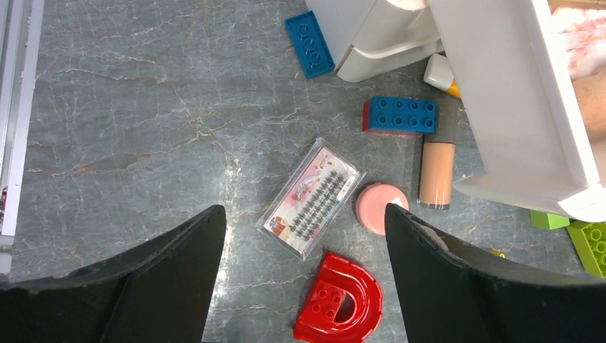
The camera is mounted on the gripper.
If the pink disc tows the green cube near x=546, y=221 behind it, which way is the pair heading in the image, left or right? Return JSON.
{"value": "left"}
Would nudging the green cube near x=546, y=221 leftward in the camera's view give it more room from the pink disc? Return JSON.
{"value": "no"}
